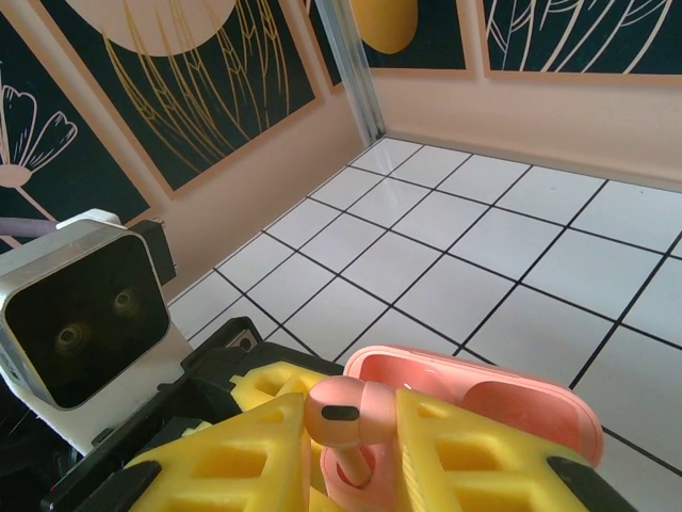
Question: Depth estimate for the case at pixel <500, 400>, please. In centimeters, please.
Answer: 9.7

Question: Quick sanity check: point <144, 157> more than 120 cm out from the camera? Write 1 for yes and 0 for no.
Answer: 0

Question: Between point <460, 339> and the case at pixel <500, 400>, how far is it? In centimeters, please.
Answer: 34.1

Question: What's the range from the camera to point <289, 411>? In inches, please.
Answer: 3.2

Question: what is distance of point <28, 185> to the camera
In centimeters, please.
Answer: 54.8

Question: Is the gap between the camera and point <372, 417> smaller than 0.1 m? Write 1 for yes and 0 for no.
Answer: 1

